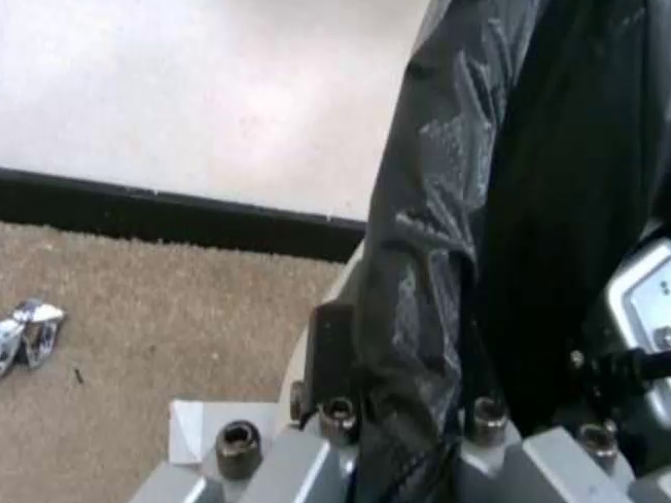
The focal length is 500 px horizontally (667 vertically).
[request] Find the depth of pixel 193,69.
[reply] About 19.5 in.
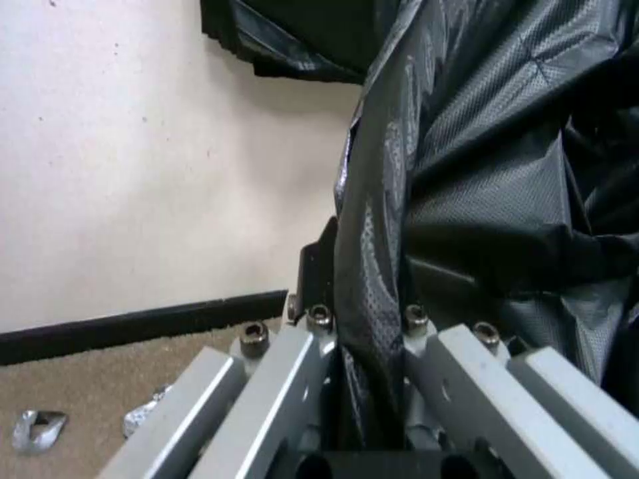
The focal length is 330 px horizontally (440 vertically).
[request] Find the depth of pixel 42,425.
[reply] About 19.5 in.
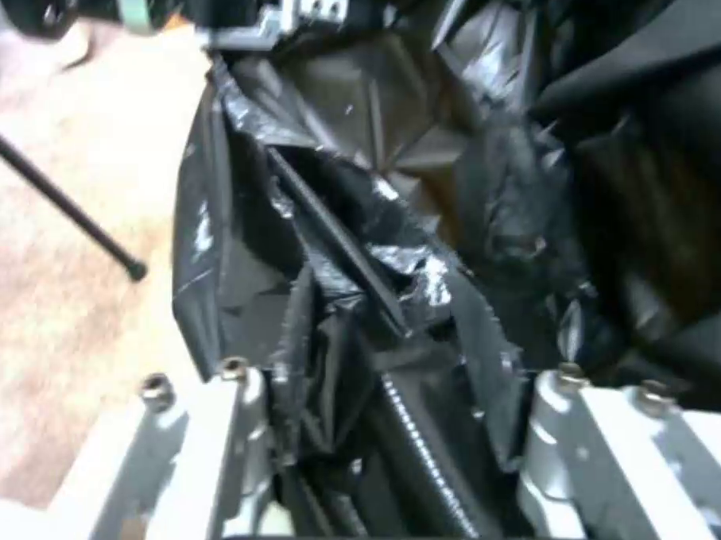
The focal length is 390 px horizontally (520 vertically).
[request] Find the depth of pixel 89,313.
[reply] About 29.9 in.
